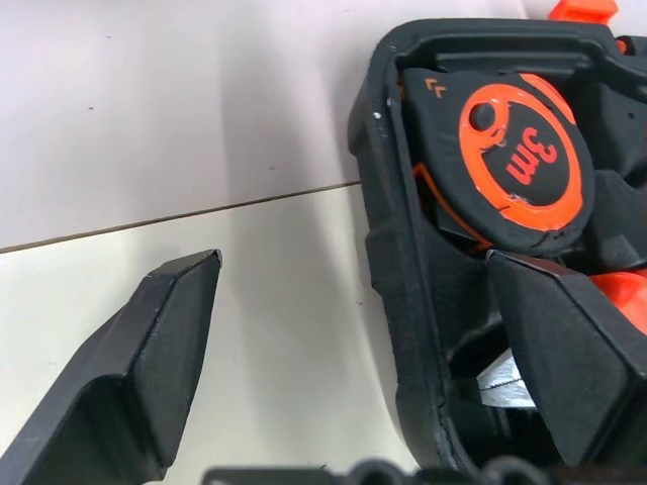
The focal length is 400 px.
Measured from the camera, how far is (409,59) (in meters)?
0.116

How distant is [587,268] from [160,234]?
130mm

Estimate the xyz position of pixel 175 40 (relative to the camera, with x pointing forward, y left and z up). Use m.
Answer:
(0.125, 0.046, 0.064)

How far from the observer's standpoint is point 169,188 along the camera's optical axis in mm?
114

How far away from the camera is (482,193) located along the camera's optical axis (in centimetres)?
10.7

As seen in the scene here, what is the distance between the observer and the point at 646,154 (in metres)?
0.135

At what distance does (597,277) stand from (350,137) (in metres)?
0.086

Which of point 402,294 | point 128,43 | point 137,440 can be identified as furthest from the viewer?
point 128,43

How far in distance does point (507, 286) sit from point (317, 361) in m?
0.054

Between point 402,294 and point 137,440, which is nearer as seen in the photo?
point 137,440

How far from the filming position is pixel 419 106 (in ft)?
0.361

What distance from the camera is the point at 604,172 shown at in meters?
0.129

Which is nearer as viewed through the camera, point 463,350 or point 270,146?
point 463,350

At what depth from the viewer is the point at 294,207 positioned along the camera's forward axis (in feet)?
0.402

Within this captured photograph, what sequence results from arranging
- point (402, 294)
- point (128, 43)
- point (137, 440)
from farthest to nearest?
1. point (128, 43)
2. point (402, 294)
3. point (137, 440)

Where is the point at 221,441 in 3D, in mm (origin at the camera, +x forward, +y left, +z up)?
(101, 26, -50)

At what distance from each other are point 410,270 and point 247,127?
6.7cm

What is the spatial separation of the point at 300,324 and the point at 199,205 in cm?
4.5

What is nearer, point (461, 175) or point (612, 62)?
point (461, 175)

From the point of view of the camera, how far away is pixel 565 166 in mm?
118

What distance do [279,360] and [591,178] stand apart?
109 millimetres

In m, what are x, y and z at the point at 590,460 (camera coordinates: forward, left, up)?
(0.067, -0.046, -0.037)

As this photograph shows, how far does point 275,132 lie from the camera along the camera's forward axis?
12.6cm
